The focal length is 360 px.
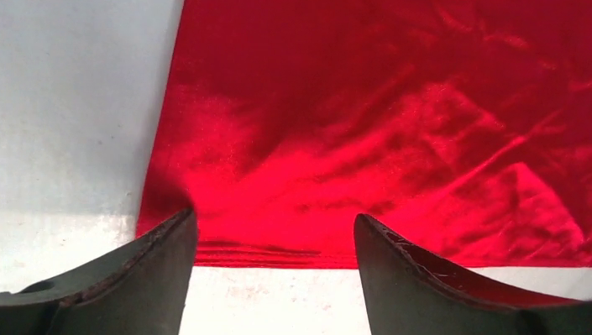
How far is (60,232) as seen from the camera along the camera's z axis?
134 millimetres

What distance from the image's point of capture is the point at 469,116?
0.183 m

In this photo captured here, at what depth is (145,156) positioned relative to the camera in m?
0.130

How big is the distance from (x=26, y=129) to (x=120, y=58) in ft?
0.125

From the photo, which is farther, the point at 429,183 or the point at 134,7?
the point at 429,183

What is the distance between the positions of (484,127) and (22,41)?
7.82 inches

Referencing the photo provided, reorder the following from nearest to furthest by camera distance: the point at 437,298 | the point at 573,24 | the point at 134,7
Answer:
1. the point at 437,298
2. the point at 134,7
3. the point at 573,24

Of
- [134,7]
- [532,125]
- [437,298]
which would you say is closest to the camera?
[437,298]

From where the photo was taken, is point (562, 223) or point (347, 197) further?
point (562, 223)

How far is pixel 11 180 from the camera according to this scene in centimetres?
11.6

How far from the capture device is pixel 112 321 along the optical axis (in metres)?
0.074

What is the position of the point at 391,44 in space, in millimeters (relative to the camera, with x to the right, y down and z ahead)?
(37, -48, 144)

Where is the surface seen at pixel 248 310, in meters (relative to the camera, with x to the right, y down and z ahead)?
(-0.027, 0.083, 0.205)

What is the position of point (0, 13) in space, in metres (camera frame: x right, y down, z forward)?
(-0.079, -0.041, 0.093)

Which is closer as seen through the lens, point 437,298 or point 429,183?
point 437,298

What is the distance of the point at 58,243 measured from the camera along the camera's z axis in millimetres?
136

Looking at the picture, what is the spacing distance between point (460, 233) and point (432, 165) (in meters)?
0.075

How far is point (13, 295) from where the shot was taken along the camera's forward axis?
63 millimetres

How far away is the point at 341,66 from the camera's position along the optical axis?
14.0 centimetres

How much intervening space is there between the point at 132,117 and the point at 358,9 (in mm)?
87

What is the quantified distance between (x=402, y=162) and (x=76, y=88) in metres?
0.144

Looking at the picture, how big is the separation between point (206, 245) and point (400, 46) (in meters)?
0.119

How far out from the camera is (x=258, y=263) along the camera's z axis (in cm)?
18.5
